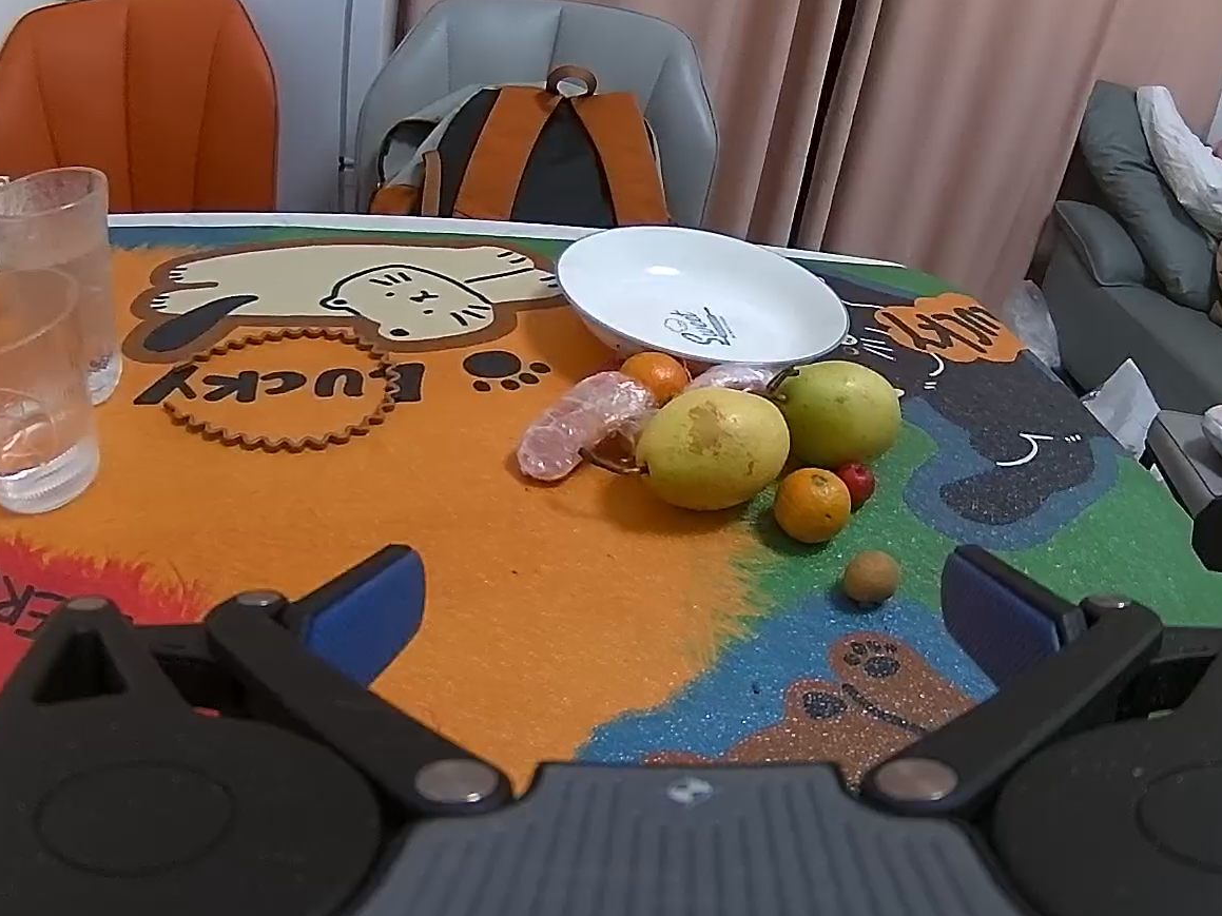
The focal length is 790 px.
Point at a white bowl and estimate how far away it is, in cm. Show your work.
Pixel: (685, 292)
Endpoints: (558, 280), (846, 312)
Size in pixels = √((846 − 558)² + (312 − 280)²) = 290 px
Real size ≈ 20.2 cm
Depth = focal length × real size ÷ size in pixels = 790 × 20.2 ÷ 290 = 55.0 cm
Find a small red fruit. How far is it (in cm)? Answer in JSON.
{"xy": [861, 482], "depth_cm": 41.8}
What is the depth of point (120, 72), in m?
0.853
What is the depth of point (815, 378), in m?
0.424
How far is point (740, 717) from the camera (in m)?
0.296
